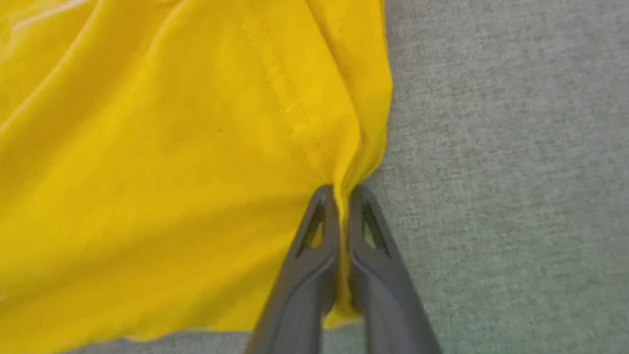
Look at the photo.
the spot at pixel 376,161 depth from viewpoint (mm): 99
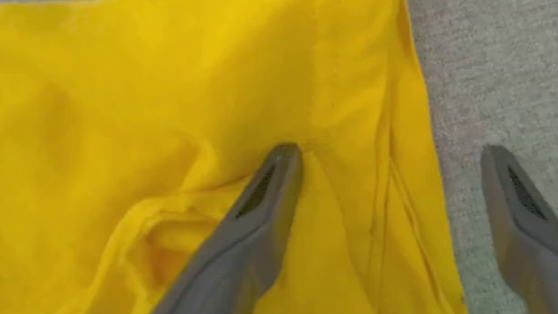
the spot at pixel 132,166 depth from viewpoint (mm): 113
